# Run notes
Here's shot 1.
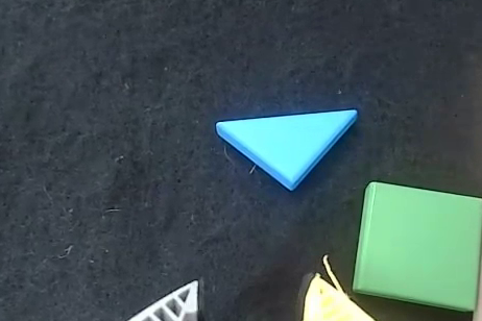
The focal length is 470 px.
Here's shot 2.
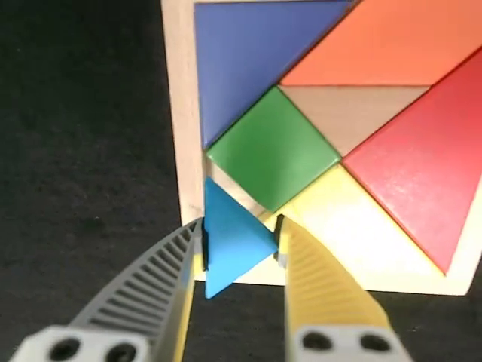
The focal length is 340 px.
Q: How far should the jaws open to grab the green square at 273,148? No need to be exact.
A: It's about 4 centimeters across.
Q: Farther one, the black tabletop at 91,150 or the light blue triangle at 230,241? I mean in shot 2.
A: I think the black tabletop.
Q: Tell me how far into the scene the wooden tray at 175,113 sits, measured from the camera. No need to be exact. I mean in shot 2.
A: The depth is 12 centimeters.
